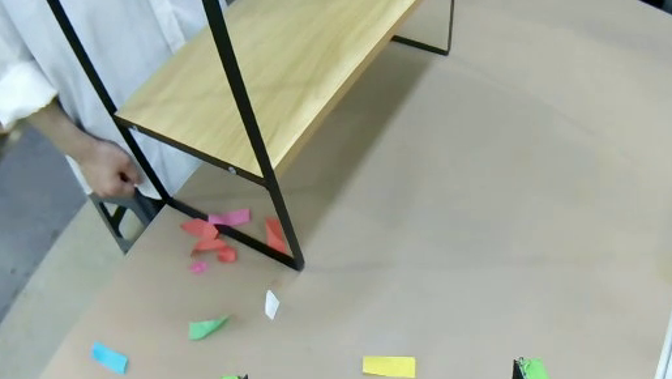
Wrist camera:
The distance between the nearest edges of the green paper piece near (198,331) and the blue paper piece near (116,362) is 0.078 meters.
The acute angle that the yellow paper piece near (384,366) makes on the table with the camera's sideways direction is 3 deg.
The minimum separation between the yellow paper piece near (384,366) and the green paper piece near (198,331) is 0.147 meters.
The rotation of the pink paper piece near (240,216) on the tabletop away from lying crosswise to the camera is 9 deg.
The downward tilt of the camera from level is 53 deg.
